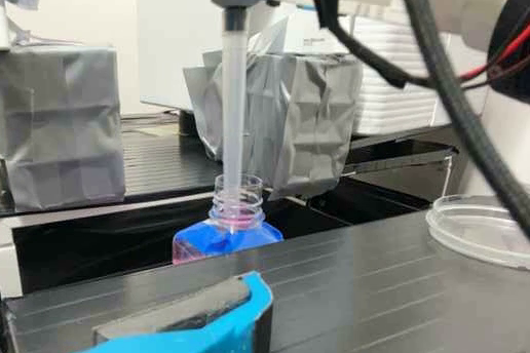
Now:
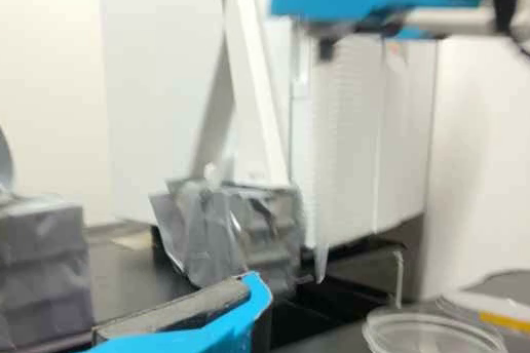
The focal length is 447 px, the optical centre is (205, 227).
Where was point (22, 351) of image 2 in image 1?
[49, 215]
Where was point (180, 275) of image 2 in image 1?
[212, 160]
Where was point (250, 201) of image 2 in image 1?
[305, 66]
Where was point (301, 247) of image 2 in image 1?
[352, 134]
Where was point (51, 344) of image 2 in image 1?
[79, 209]
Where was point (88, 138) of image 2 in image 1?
[111, 19]
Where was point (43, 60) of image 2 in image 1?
out of view
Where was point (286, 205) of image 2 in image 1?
[344, 78]
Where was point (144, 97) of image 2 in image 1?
out of view
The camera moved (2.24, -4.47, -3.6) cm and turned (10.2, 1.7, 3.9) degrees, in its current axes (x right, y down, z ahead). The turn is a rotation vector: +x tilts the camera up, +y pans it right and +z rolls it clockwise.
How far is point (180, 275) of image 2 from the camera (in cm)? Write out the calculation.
Match in image 1: (212, 160)
Lens distortion: small
Corrected for the turn = (212, 160) rotated by (-10.2, -1.7, -3.9) degrees = (197, 240)
Disparity in y = 240 - 275 = -35 px
Pixels from centre = 240 - 227 = 13 px
Depth = (focal length · move down - pixels from centre · move ahead) / disparity = (447 · (-4.47) - 13 · (-3.6)) / (-35) = (-1998.09 - (-46.8)) / (-35) = -1951.29 / (-35) = 55.8 cm
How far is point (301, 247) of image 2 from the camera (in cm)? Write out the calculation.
Match in image 1: (352, 134)
Lens distortion: small
Corrected for the turn = (352, 134) rotated by (-10.2, -1.7, -3.9) degrees = (331, 206)
Disparity in y = 206 - 247 = -41 px
Pixels from centre = 206 - 227 = -21 px
Depth = (focal length · move down - pixels from centre · move ahead) / disparity = (447 · (-4.47) - (-21) · (-3.6)) / (-41) = (-1998.09 - 75.6) / (-41) = -2073.69 / (-41) = 50.6 cm
